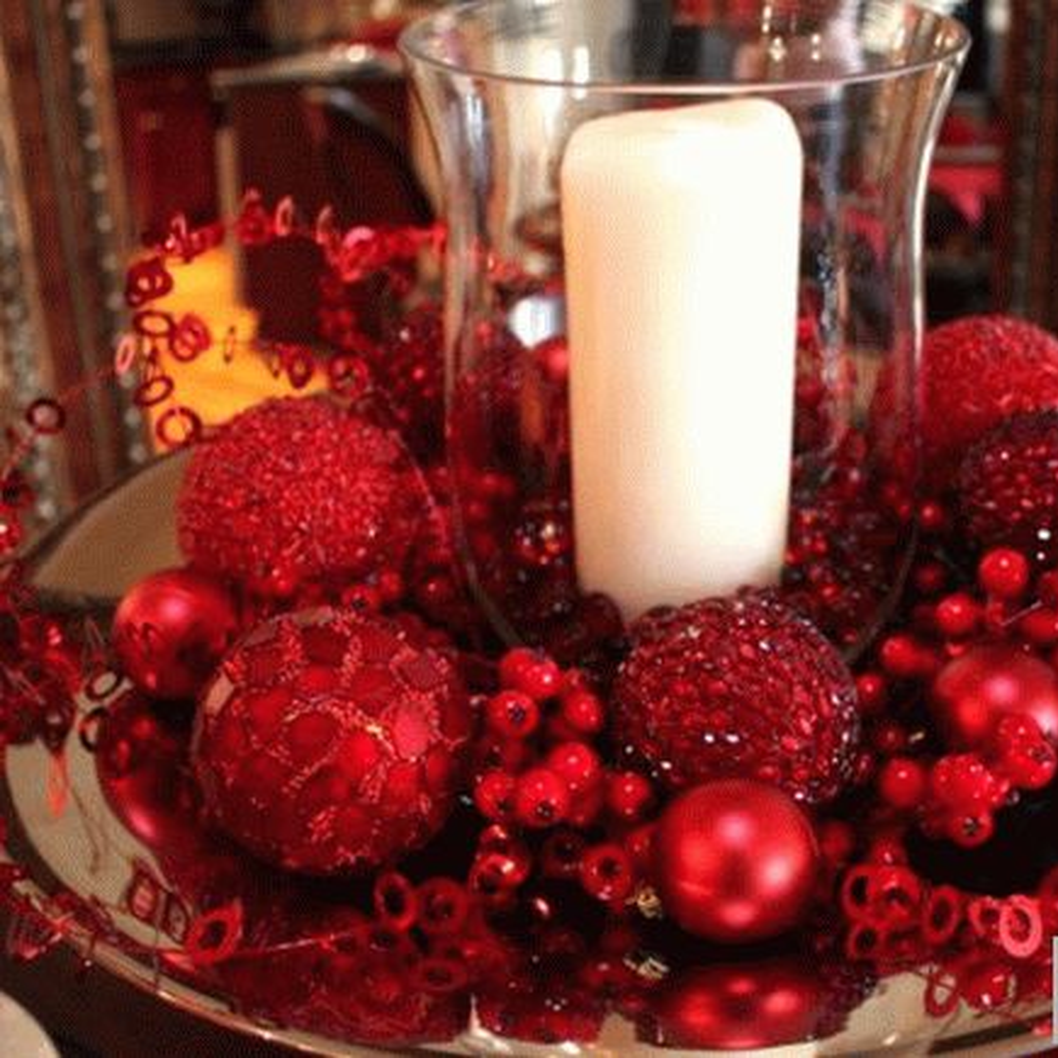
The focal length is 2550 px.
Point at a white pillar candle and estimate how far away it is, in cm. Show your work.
Location: (682, 349)
Edge pixels: (672, 601), (691, 105)
Span in the image = √((691 − 672)² + (601 − 105)²) = 496 px
Real span ≈ 14.9 cm
Depth = focal length × real span ÷ span in the image = 2550 × 14.9 ÷ 496 = 76.6 cm
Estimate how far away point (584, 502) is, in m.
0.802
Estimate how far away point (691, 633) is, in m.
0.722
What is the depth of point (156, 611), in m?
0.812
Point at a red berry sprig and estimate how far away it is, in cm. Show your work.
Location: (553, 786)
Edge pixels: (519, 648), (592, 896)
Span in the image = √((592 − 519)² + (896 − 648)²) = 259 px
Real span ≈ 7.3 cm
Depth = focal length × real span ÷ span in the image = 2550 × 7.3 ÷ 259 = 71.9 cm
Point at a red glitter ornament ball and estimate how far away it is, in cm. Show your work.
Location: (331, 743)
Edge pixels: (195, 774), (470, 711)
Span in the image = √((470 − 195)² + (774 − 711)²) = 282 px
Real span ≈ 7.8 cm
Depth = focal length × real span ÷ span in the image = 2550 × 7.8 ÷ 282 = 70.5 cm
